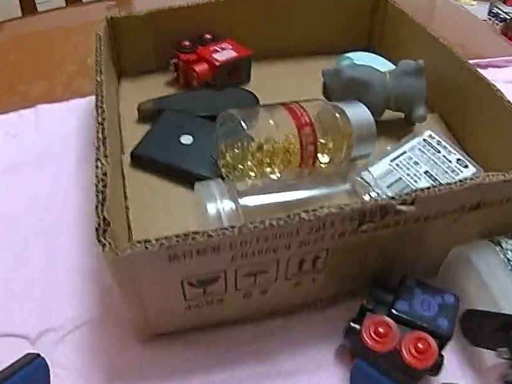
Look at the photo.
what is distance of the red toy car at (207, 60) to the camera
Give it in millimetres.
Roughly 338 millimetres from the viewpoint.
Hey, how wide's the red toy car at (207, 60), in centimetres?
Maybe 6.1 centimetres.
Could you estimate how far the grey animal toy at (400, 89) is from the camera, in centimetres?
It's about 28.1 centimetres away.
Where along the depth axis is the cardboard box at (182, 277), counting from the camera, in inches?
Maybe 7.8 inches.
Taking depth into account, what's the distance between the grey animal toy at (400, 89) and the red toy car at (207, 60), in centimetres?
14.4 centimetres or so.
